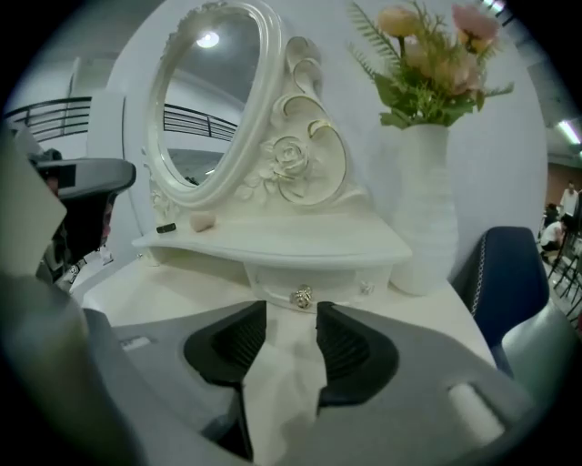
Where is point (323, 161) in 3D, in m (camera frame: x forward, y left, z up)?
(0.190, -0.047, 0.105)

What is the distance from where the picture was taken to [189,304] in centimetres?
19.0

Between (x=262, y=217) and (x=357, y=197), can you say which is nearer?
(x=357, y=197)

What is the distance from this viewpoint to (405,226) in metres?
0.139

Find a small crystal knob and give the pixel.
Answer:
[301, 296]

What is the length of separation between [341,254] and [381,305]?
0.391ft

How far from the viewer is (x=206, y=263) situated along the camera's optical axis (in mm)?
298

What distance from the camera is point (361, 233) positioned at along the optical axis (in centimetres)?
13.3

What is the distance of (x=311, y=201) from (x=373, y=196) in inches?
3.85

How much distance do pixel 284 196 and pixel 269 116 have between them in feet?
0.442

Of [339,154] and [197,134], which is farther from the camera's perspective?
[197,134]

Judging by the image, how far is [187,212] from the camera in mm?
328

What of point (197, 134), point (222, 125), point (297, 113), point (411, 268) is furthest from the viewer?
point (222, 125)

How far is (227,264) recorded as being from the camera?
284 mm

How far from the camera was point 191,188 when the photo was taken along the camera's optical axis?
0.302 metres

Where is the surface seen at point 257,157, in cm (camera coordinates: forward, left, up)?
(22.2, 6.0, 13.1)

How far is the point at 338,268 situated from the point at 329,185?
0.142m

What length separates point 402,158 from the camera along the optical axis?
13.3 centimetres

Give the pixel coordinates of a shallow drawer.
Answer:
(318, 284)
